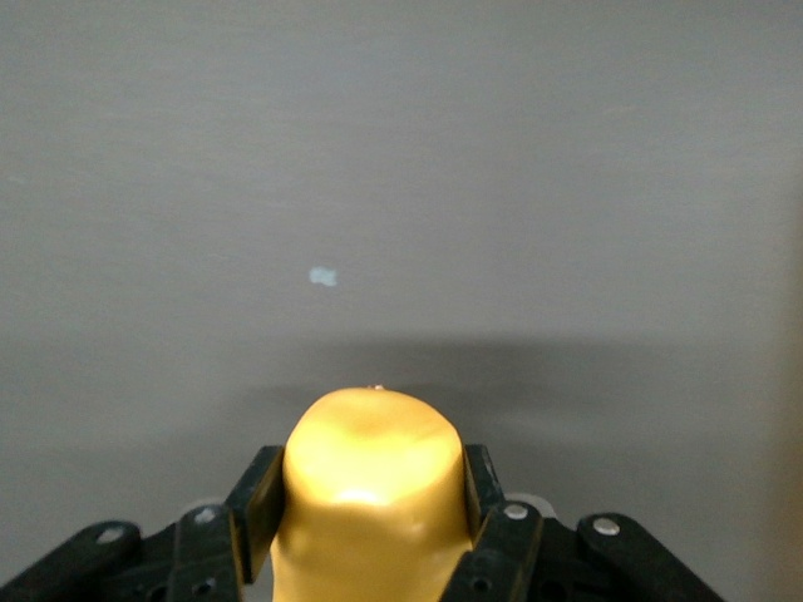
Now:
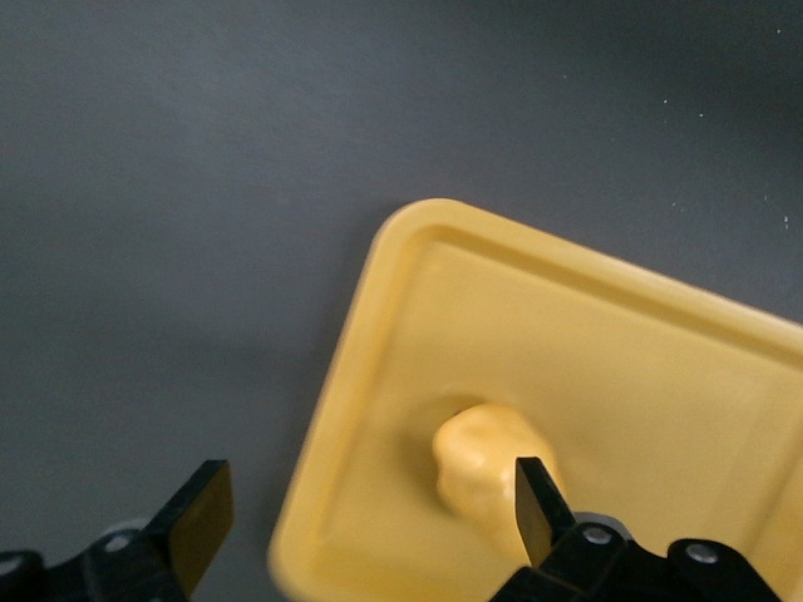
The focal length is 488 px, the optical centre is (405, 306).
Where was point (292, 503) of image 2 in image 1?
out of view
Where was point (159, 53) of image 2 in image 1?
[518, 25]
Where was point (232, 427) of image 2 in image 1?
[713, 505]
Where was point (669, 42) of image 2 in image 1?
out of view
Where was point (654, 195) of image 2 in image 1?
out of view
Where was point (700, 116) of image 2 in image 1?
out of view
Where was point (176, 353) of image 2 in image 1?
[620, 429]
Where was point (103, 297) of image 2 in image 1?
[507, 384]
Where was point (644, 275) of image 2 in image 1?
out of view
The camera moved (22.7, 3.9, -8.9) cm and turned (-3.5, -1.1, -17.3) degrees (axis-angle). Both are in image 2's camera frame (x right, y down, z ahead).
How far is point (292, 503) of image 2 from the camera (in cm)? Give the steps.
Same point in image 1: out of view, so can't triangulate
Depth by eye ≈ 29.5 cm
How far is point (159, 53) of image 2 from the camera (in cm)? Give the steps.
Same point in image 1: (518, 25)
Lens distortion: small
Without the rotation = (518, 25) rotated by (3.5, 1.1, 17.3) degrees = (619, 33)
Parallax in x = 619 − 159 = 460 px
Pixels from centre = 619 − 405 = 214 px
Depth = (focal length × move right − pixels from centre × move ahead) / parallax = (488 × 22.7 − 214 × (-8.9)) / 460 = (11077.6 − (-1904.6)) / 460 = 12982.2 / 460 = 28.2 cm
